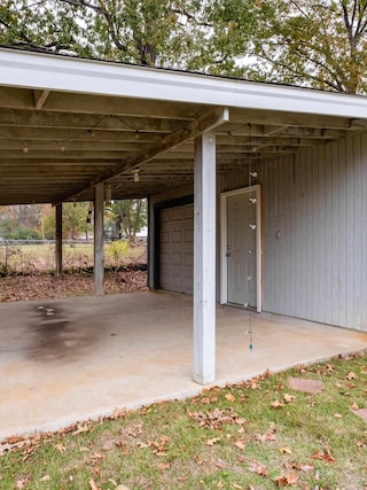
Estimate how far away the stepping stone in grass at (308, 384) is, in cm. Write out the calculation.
Opposite edges: (288, 382), (323, 387)
Physical size ≈ 31.7 cm
Size in the image = √((323 - 288)² + (387 - 382)²) = 35 px
Focal length ≈ 380 px
Distance = focal length · physical size / size in the image = 380 · 31.7 / 35 = 344.2 cm
